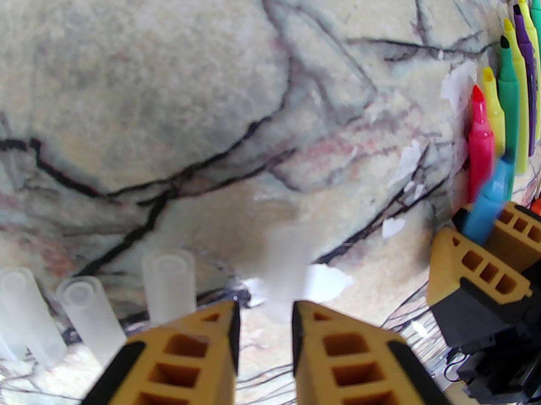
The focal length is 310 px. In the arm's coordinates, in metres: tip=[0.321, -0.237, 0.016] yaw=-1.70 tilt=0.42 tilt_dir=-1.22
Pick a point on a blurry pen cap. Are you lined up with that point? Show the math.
Blurry pen cap: at (287, 257)
Spot straight below the gripper: (241, 286)
Error right in the image ≈ 0.017 m
Error up in the image ≈ 0.008 m
Image right, in the arm's axes = (cos(yaw), sin(yaw)) = (cos(-1.70), sin(-1.70)) = (-0.129, -0.992)
Image up, in the arm's axes = (-sin(yaw), cos(yaw)) = (0.992, -0.129)
Move = error right × image right + error up × image up = 0.017 × (-0.129, -0.992) + 0.008 × (0.992, -0.129) = (0.006, -0.018) m
New position = tip + move = (0.321, -0.237) + (0.006, -0.018) = (0.327, -0.255) m
Distance to move = √(0.006² + (-0.018)²) = 0.019 m
Lined up (within 0.02 m)? 0.019 < 0.02, so yes
